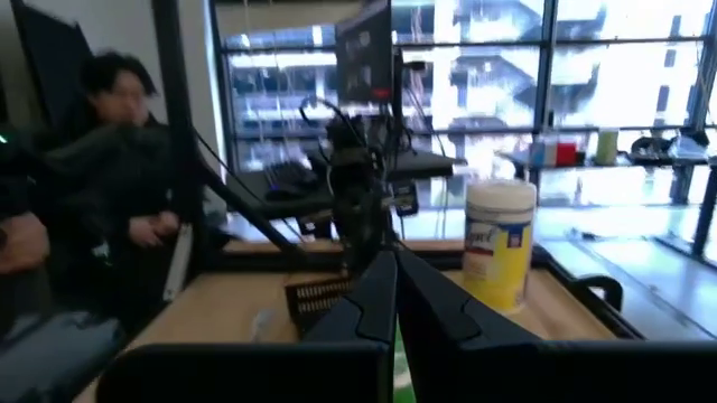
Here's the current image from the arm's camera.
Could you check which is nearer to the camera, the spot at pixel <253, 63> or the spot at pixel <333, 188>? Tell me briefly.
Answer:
The spot at pixel <333, 188> is closer.
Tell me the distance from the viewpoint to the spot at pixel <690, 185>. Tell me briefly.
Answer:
3.36 m, roughly.
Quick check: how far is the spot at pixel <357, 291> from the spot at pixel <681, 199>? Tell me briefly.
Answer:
Roughly 4.47 m in a straight line.
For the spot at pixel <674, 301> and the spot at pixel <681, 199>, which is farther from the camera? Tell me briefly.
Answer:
The more distant is the spot at pixel <681, 199>.
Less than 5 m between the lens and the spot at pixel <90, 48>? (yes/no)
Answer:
Yes
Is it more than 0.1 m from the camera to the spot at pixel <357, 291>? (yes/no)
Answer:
No
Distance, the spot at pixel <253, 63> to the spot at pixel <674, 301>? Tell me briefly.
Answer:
Around 3.68 m, point to point.
